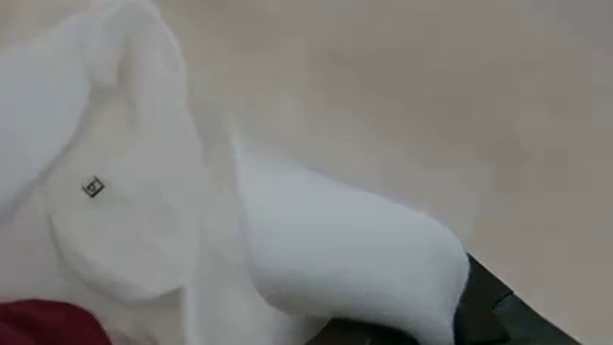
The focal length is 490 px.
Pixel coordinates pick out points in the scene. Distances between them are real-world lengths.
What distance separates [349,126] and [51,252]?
6.20 inches

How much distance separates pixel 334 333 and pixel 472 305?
0.072 feet

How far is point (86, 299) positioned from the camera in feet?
0.77

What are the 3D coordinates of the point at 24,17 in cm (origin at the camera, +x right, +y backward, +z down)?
(-13.4, -24.9, -7.5)

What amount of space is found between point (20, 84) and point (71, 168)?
0.04m

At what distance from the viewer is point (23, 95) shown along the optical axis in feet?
0.74

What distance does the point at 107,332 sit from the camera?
233 millimetres

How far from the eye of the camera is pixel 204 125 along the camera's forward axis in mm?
254

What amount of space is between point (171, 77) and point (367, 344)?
212mm

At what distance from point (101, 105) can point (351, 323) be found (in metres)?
0.21

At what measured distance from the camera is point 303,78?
0.27 meters

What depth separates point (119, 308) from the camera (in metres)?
0.24

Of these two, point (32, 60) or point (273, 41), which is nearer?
point (32, 60)

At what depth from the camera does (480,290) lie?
74mm

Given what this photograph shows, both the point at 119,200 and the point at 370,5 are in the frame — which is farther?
the point at 370,5

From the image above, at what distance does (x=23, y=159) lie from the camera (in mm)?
230

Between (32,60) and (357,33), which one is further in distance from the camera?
(357,33)

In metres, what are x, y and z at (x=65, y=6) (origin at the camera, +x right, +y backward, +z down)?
(-0.118, -0.253, -0.082)

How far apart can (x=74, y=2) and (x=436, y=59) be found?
0.635 feet

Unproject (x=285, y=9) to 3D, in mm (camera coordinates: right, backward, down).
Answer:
(-10, -266, -88)

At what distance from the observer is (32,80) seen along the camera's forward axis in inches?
8.98
